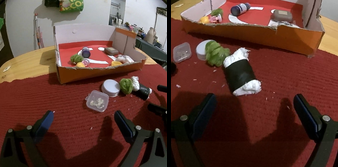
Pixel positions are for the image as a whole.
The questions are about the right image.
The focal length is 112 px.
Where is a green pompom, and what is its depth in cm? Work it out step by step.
Location: (215, 54)
Endpoints: (209, 65), (220, 44)
Span in pixels = sqrt((220 - 209)^2 + (65 - 44)^2) = 24 px
Actual span: about 3.2 cm
Distance from the camera = focal length * actual span / span in pixels = 112 * 3.2 / 24 = 14.9 cm
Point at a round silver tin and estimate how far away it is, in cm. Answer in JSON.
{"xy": [201, 50], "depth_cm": 16.0}
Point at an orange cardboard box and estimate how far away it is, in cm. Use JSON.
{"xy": [255, 36], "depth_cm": 16.4}
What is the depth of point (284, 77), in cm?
14.5
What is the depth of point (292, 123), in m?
0.11
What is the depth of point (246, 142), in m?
0.09
